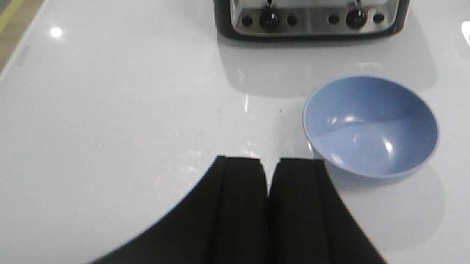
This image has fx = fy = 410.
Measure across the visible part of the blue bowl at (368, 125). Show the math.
Physical size ≈ 13.2 cm
Edges: (306, 105), (435, 148)
Size in the image = √((435 − 306)² + (148 − 105)²) = 136 px
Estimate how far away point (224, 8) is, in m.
0.534
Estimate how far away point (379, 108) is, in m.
0.467
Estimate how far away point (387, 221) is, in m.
0.400
